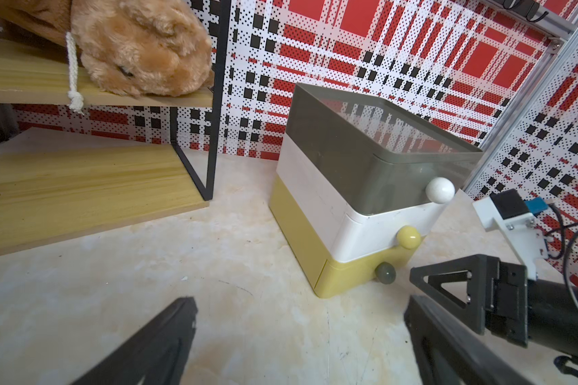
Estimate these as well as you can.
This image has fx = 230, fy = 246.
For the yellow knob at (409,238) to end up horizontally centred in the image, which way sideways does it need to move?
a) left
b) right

a

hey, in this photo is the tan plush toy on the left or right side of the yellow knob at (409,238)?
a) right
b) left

b

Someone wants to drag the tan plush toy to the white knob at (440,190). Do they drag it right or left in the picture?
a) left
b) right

b

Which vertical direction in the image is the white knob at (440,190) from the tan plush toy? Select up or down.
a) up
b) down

b

